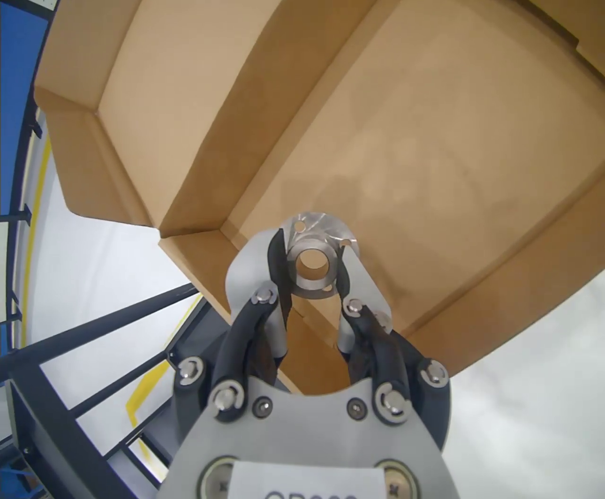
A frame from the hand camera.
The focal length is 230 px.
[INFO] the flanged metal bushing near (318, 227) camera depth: 136 millimetres
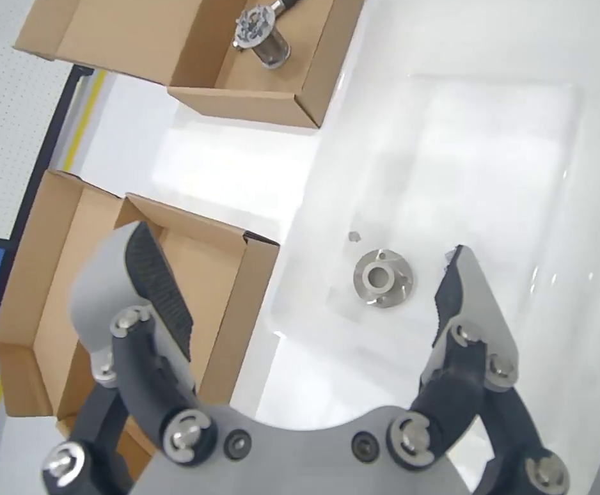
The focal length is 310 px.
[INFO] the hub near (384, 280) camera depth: 296 millimetres
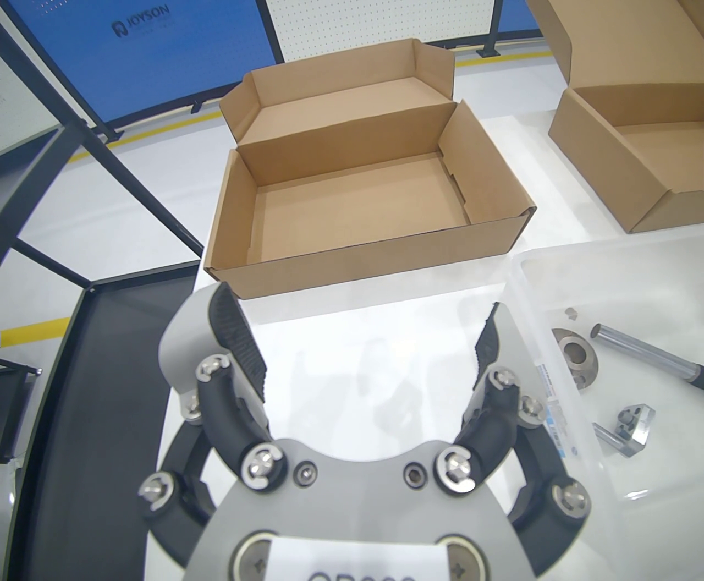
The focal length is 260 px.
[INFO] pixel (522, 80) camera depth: 1307 millimetres
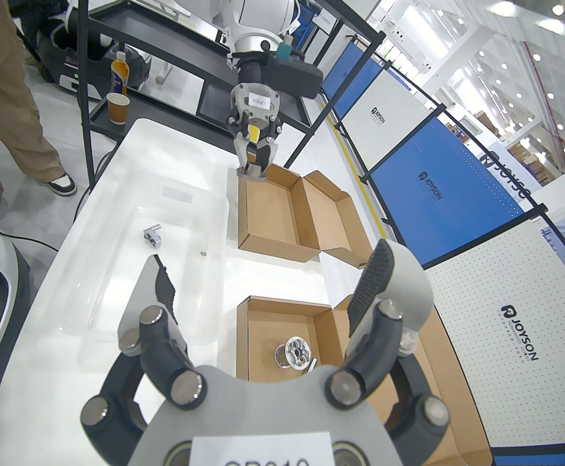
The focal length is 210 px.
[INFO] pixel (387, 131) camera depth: 2706 millimetres
